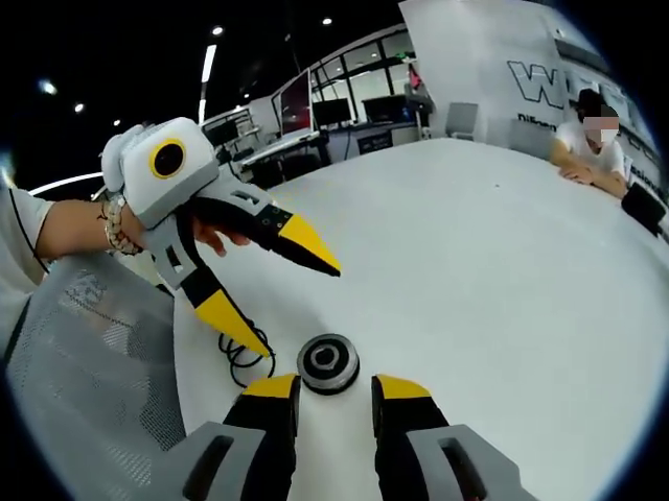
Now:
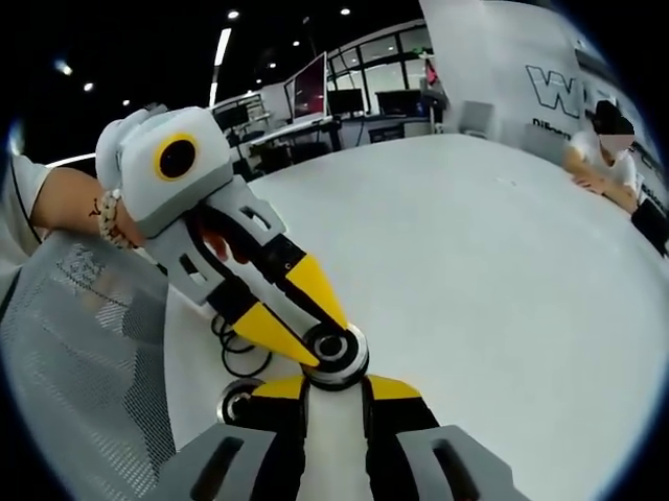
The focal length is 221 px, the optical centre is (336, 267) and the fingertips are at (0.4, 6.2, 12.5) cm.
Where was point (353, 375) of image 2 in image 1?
[344, 380]
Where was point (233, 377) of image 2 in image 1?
[241, 389]
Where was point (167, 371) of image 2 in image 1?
[180, 387]
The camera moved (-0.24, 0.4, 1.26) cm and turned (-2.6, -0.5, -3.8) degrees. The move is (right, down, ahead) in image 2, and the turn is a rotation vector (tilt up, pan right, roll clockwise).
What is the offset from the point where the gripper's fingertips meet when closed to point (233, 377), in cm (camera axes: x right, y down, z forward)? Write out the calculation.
Same point in image 1: (241, 389)
Lens distortion: too large to triangulate
Depth ~ 13.1 cm
Right of the camera ~ -7.3 cm
Down from the camera ~ 7.8 cm
From the fingertips = (right, down, depth) - fingertips = (-7.3, 7.8, 13.1) - (0.4, 6.2, 12.5) = (-7.7, 1.6, 0.6) cm
Between the fingers? no
